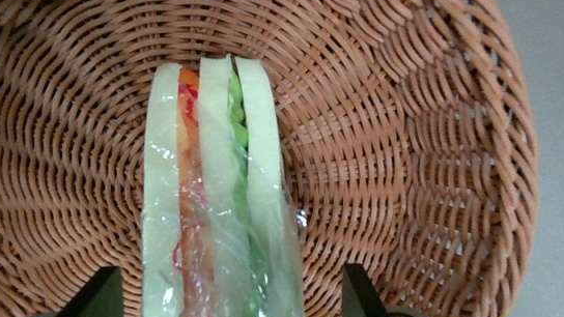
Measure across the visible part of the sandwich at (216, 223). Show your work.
Physical size ~ 5.3 cm
Edges: (142, 223), (294, 223)
Size in pixels = 294 - 142 = 152 px
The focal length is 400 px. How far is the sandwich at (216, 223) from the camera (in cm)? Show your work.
Depth = focal length * physical size / size in pixels = 400 * 5.3 / 152 = 13.9 cm
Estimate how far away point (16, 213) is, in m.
0.207
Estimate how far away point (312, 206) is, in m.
0.203
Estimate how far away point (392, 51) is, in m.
0.178
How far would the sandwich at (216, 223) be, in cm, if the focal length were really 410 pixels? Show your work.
Depth = focal length * physical size / size in pixels = 410 * 5.3 / 152 = 14.3 cm
